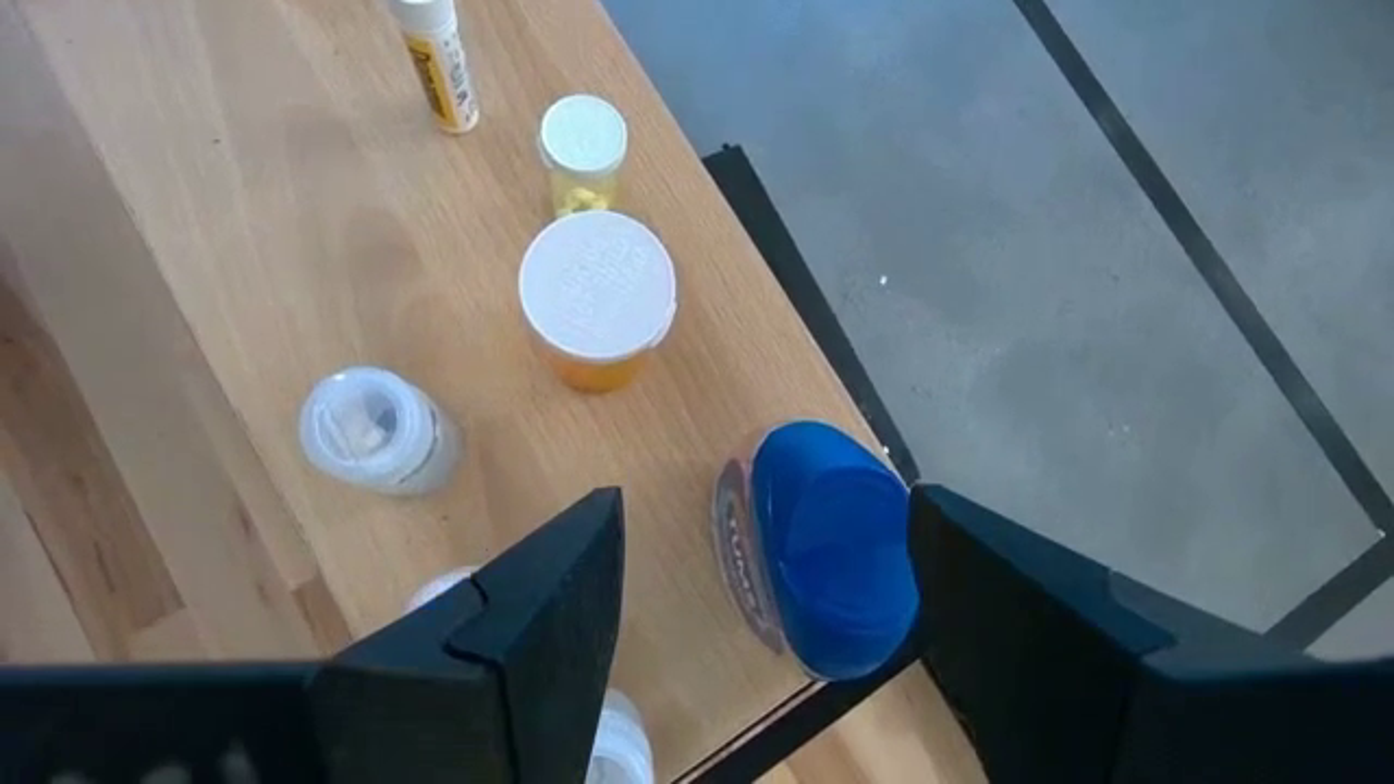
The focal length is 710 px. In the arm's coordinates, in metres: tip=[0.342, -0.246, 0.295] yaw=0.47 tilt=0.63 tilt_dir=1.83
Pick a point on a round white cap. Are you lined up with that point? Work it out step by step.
Round white cap: pixel (597, 282)
Where the gripper would land if lowered straight down: (671, 552)
Error right in the picture ≈ -0.031 m
Error up in the picture ≈ 0.074 m
Picture right, in the arm's axes = (cos(yaw), sin(yaw)) = (cos(0.47), sin(0.47)) = (0.892, 0.453)
Picture up, in the arm's axes = (-sin(yaw), cos(yaw)) = (-0.453, 0.892)
Move = error right · picture right + error up · picture up = -0.031 · (0.892, 0.453) + 0.074 · (-0.453, 0.892) = (-0.061, 0.052) m
New position = tip + move = (0.342, -0.246) + (-0.061, 0.052) = (0.281, -0.194) m
Length of the move = √((-0.061)² + 0.052²) = 0.080 m
Lined up (within 0.02 m)? 0.080 ≥ 0.02, so no
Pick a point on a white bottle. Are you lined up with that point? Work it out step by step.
White bottle: pixel (380, 438)
Where the gripper would land if lowered straight down: (671, 552)
Error right in the picture ≈ -0.088 m
Error up in the picture ≈ 0.027 m
Picture right, in the arm's axes = (cos(yaw), sin(yaw)) = (cos(0.47), sin(0.47)) = (0.892, 0.453)
Picture up, in the arm's axes = (-sin(yaw), cos(yaw)) = (-0.453, 0.892)
Move = error right · picture right + error up · picture up = -0.088 · (0.892, 0.453) + 0.027 · (-0.453, 0.892) = (-0.091, -0.016) m
New position = tip + move = (0.342, -0.246) + (-0.091, -0.016) = (0.251, -0.262) m
Length of the move = √((-0.091)² + (-0.016)²) = 0.092 m
Lined up (within 0.02 m)? 0.092 ≥ 0.02, so no
